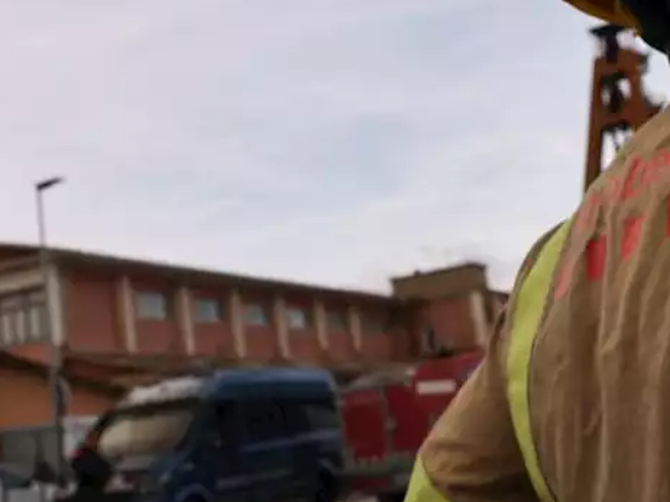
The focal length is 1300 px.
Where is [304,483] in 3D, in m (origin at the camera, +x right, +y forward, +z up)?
(-0.46, 21.60, -3.78)

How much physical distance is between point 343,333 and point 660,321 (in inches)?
1904

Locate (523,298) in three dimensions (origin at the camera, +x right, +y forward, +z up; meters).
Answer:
(0.26, 1.80, -0.07)

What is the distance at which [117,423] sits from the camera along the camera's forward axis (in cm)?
2077

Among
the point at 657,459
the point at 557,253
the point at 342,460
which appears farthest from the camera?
the point at 342,460

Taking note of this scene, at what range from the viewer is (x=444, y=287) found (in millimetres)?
53448

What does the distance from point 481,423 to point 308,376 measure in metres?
20.7

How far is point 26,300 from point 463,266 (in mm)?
20404

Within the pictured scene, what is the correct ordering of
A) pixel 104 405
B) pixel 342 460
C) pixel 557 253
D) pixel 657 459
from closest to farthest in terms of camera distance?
pixel 657 459 → pixel 557 253 → pixel 342 460 → pixel 104 405

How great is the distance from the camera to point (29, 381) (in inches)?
1301

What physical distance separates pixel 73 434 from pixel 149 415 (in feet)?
33.9

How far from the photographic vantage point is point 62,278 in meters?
37.4

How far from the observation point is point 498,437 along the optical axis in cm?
179

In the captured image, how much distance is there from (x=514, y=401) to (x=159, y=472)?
58.9 feet

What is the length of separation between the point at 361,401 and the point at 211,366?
54.7ft

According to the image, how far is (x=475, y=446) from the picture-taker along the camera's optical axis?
5.96 ft

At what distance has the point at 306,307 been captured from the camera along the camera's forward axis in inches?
1875

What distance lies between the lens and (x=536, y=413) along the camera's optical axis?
161 centimetres

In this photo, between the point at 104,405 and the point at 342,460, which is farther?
the point at 104,405

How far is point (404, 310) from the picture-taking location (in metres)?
53.7

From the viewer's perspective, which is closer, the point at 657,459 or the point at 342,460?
the point at 657,459

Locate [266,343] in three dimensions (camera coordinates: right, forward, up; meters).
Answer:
(-2.26, 45.27, -3.15)

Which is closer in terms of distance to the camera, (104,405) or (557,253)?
(557,253)
